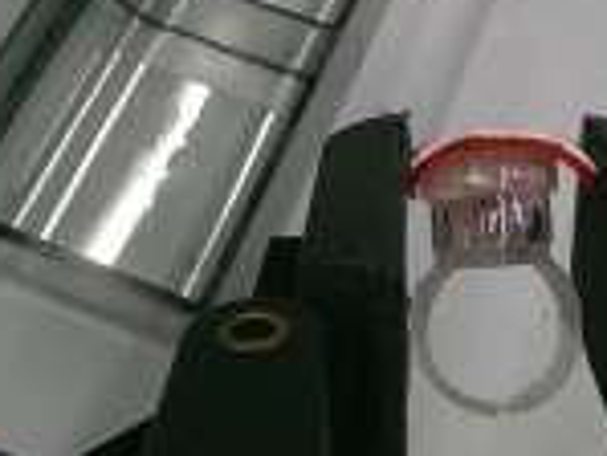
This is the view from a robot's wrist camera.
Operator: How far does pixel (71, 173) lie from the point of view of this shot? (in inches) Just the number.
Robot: 7.5
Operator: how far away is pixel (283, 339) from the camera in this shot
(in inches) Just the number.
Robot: 2.8
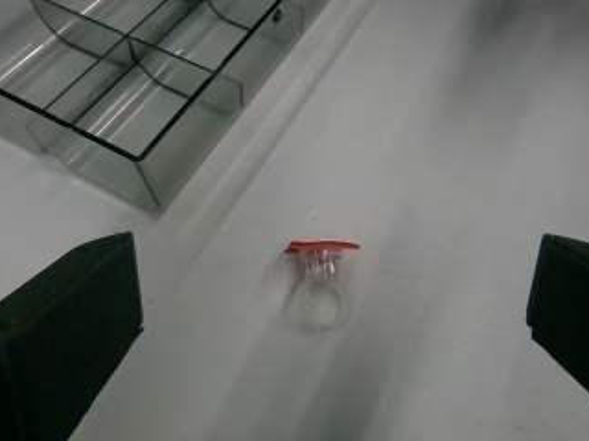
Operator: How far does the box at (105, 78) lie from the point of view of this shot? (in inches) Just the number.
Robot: 7.9
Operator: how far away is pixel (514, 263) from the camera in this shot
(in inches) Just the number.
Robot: 6.7
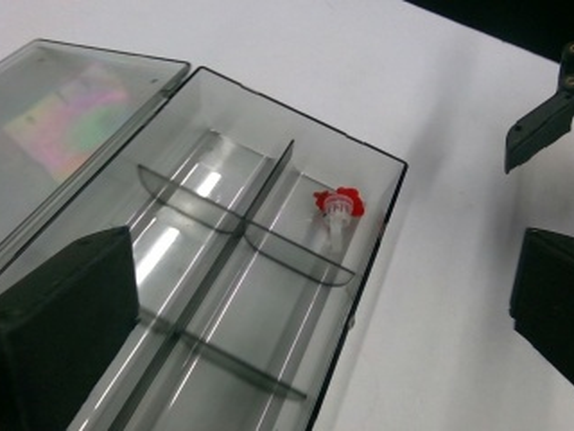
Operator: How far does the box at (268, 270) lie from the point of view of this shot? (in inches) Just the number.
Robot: 8.0
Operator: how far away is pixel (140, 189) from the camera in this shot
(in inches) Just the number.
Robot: 8.2
